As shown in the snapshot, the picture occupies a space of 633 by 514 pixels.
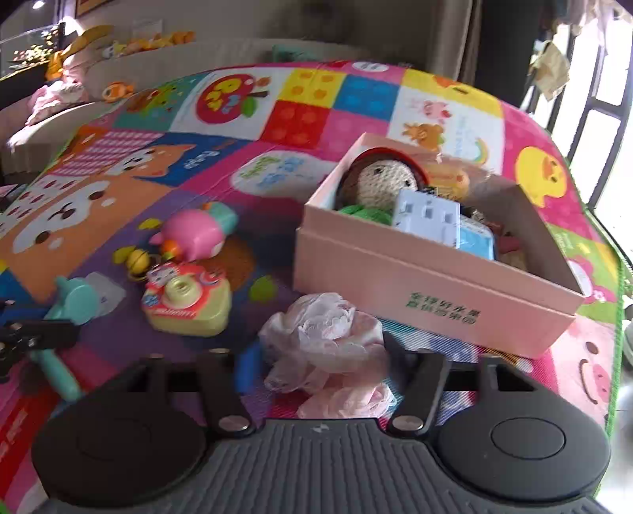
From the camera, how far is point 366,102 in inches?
17.06

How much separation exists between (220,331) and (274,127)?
0.38m

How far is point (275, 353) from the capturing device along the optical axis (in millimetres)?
140

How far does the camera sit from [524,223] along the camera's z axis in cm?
24.6

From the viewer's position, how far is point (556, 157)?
38.8 centimetres

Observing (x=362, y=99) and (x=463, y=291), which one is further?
(x=362, y=99)

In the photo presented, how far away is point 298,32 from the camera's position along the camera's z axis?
0.96 m

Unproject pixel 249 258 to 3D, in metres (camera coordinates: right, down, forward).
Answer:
(-0.055, -0.006, 0.224)

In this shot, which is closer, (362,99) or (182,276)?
(182,276)

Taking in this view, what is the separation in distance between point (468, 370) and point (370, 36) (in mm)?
1387

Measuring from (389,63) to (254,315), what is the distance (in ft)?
3.60

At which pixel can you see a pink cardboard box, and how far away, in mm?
(434, 289), 164 mm

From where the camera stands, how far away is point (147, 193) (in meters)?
0.28

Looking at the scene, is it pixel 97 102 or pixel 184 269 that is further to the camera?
pixel 97 102

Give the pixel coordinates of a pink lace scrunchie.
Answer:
(328, 347)

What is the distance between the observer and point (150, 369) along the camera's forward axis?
0.07 meters

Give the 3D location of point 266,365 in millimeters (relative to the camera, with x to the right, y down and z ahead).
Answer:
(-29, 53, 151)

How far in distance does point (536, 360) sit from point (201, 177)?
0.38m

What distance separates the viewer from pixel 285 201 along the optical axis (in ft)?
0.97
